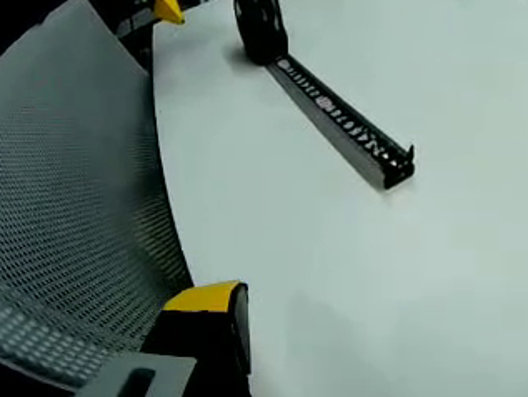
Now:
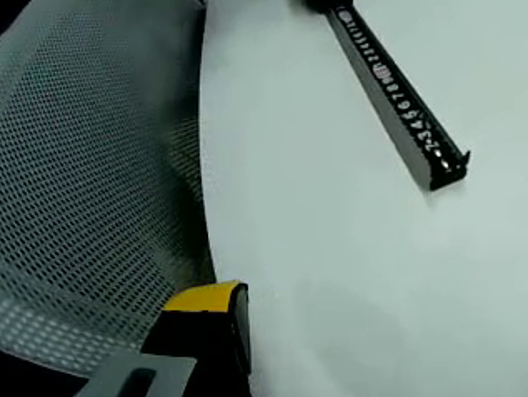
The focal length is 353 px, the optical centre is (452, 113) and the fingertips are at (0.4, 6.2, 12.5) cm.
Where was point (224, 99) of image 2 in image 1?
[182, 146]
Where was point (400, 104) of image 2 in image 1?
[345, 124]
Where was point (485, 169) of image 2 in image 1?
[433, 166]
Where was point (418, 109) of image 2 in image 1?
[362, 125]
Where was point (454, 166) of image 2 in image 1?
[402, 163]
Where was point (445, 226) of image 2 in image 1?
[403, 220]
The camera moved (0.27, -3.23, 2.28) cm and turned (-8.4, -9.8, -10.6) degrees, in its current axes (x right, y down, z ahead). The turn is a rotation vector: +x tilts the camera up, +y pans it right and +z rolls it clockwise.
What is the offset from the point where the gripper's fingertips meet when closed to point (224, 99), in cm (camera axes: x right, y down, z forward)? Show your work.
Match in image 1: (182, 146)
Lens distortion: too large to triangulate
Depth ≈ 22.8 cm
Right of the camera ≈ -17.3 cm
Down from the camera ≈ -1.1 cm
From the fingertips = (right, down, depth) - fingertips = (-17.3, -1.1, 22.8) - (0.4, 6.2, 12.5) = (-17.7, -7.3, 10.3) cm
Between the fingers? no
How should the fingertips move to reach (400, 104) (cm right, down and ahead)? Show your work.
Match in image 1: (345, 124)
Lens distortion: small
Corrected for the turn = (345, 124) rotated by (8.4, 9.8, 10.6) degrees = (412, 59)
Disparity in y = 59 - 104 = -45 px
Pixels from centre = 59 - 113 = -54 px
Depth = (focal length · move down - pixels from centre · move ahead) / disparity = (353 · (-3.23) - (-54) · 2.28) / (-45) = (-1140.19 - (-123.12)) / (-45) = -1017.07 / (-45) = 22.6 cm
Right of the camera = (x - centre x) · depth / focal length = (400 - 452) · 22.6 / 353 = -3.3 cm
Down from the camera = (y - centre y) · depth / focal length = (104 - 113) · 22.6 / 353 = -0.6 cm
From the fingertips = (right, down, depth) - fingertips = (-3.3, -0.6, 22.6) - (0.4, 6.2, 12.5) = (-3.7, -6.8, 10.1) cm
Between the fingers? no
